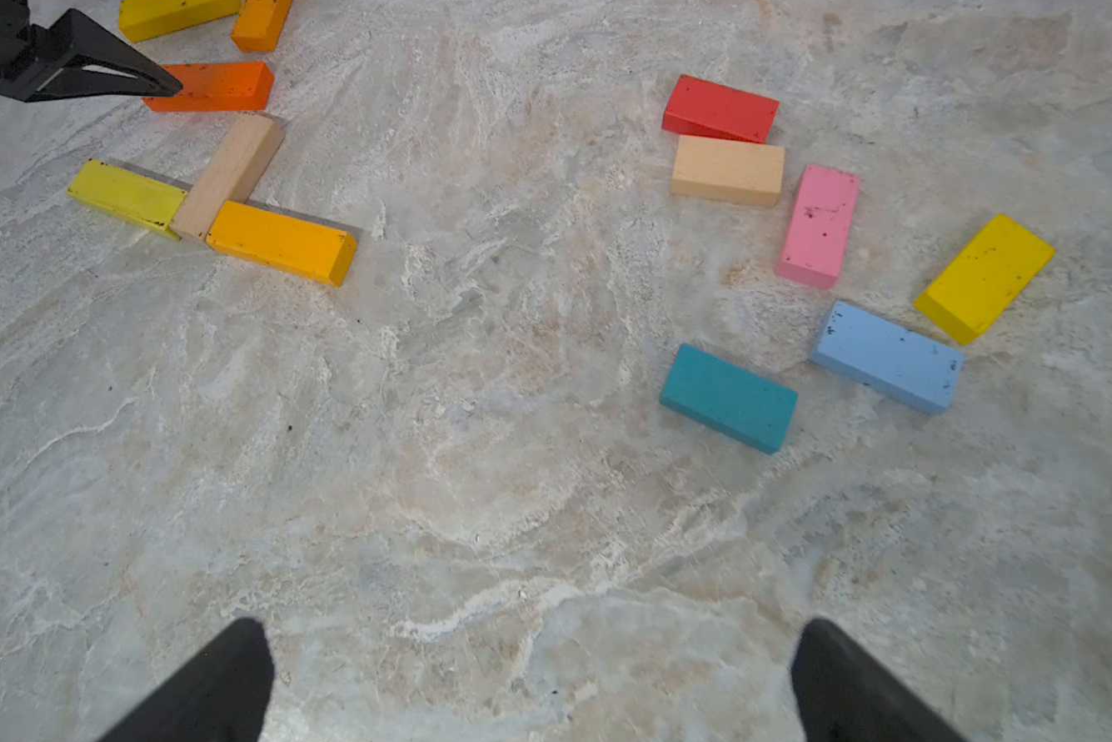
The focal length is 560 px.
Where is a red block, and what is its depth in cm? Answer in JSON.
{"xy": [708, 110], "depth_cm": 33.5}
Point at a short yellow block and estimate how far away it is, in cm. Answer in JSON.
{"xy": [1002, 259], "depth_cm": 28.1}
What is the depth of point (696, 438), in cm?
28.4
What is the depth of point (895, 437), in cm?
27.3
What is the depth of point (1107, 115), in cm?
31.6
